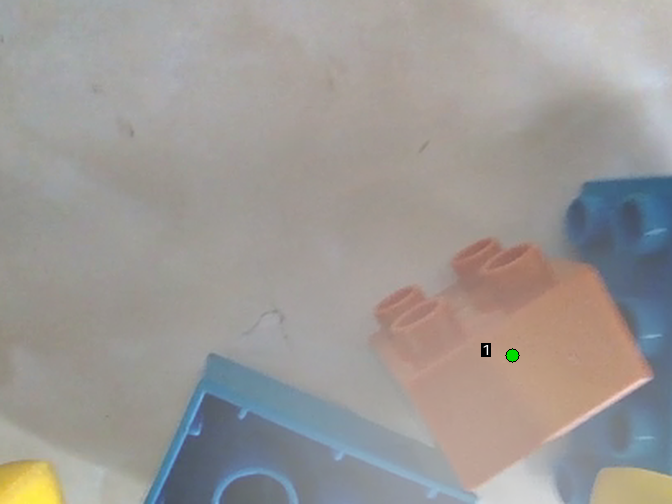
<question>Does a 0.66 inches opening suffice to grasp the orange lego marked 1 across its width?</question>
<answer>no</answer>
